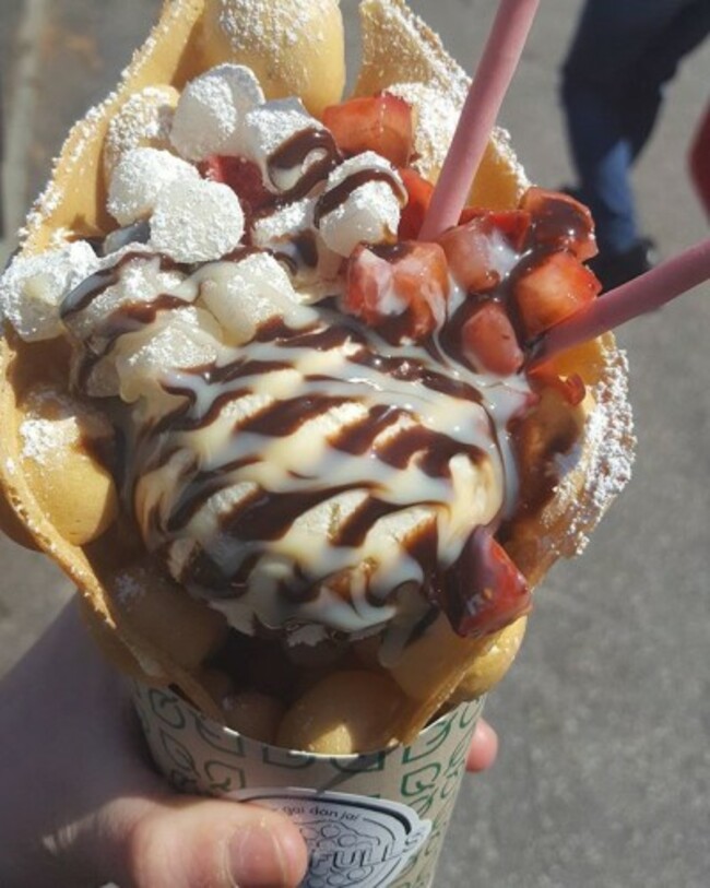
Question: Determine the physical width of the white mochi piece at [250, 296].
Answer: approximately 2.6 cm

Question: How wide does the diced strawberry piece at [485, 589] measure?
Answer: approximately 1.8 cm

